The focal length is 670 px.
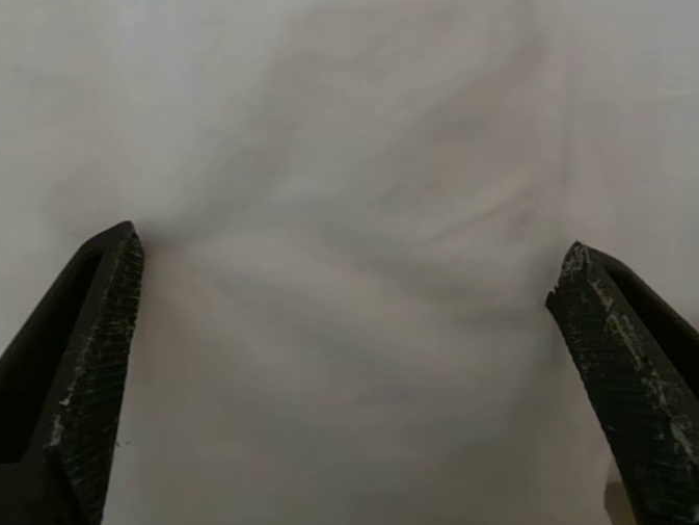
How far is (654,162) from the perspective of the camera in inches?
7.31

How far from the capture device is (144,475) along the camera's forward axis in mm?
141

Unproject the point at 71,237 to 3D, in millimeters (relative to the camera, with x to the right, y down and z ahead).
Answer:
(-55, -5, 129)

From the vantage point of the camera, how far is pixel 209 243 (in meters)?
0.133

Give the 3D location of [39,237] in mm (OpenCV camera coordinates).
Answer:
(-61, -5, 128)

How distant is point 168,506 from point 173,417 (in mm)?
21

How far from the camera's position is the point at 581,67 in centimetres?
18.8

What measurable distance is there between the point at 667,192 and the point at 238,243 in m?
0.120

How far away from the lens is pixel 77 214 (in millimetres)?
127

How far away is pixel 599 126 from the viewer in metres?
0.187

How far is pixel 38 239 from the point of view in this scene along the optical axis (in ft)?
0.421

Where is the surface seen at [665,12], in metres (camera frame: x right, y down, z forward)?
(0.084, -0.067, 0.188)

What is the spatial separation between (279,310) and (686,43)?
13.5 cm

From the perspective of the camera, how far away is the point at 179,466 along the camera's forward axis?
0.460ft

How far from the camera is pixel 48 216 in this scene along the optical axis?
126mm

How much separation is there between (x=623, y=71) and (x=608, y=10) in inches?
0.69
